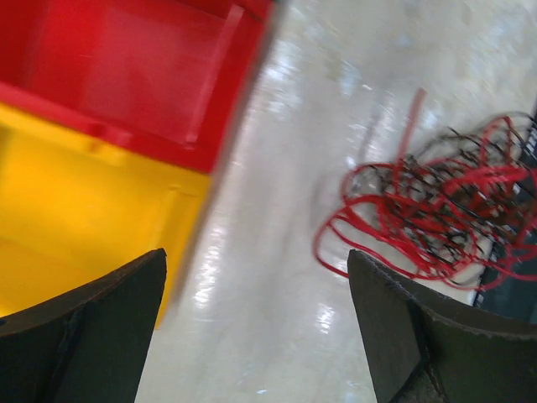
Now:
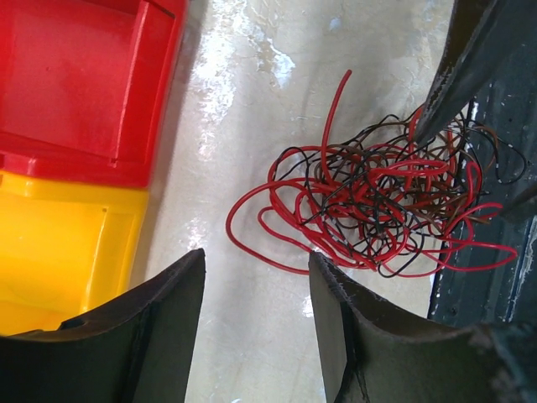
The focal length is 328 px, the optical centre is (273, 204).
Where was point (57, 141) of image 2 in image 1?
[134, 123]
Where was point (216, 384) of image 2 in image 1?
[246, 373]
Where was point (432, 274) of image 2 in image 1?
[472, 291]
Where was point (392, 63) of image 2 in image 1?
[455, 84]
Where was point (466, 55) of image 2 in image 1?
moved
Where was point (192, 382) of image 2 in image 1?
[223, 366]
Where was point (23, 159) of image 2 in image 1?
[121, 132]
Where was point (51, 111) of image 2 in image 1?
[133, 95]
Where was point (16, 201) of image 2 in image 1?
[89, 174]
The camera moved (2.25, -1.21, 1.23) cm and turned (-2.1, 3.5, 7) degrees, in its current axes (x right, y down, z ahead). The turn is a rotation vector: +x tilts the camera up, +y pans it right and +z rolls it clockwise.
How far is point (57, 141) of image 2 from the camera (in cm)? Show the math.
In image 1: (134, 123)
Lens distortion: small
With the camera's turn undone = (134, 123) rotated by (2.1, -3.5, -7) degrees = (98, 127)
Disparity in x = 98 − 57 = 41 px
Pixels from centre = 98 − 273 = -175 px
Depth = (focal length × move right − pixels from centre × move ahead) / disparity = (328 × 2.25 − (-175) × 1.23) / 41 = (738 − (-215.25)) / 41 = 953.25 / 41 = 23.2 cm
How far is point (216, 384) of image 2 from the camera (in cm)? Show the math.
In image 1: (246, 373)
Lens distortion: small
With the camera's turn undone = (246, 373) rotated by (2.1, -3.5, -7) degrees = (246, 362)
Disparity in x = 246 − 216 = 30 px
Pixels from centre = 246 − 273 = -27 px
Depth = (focal length × move right − pixels from centre × move ahead) / disparity = (328 × 2.25 − (-27) × 1.23) / 30 = (738 − (-33.21)) / 30 = 771.21 / 30 = 25.7 cm
